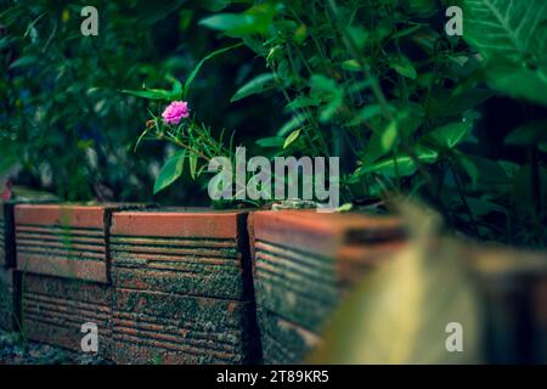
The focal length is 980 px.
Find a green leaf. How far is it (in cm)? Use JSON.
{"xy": [409, 306], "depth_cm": 59.5}
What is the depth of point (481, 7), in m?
0.94
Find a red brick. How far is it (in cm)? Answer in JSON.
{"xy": [310, 270], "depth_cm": 73.6}
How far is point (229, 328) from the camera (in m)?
1.00
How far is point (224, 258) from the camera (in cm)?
100.5
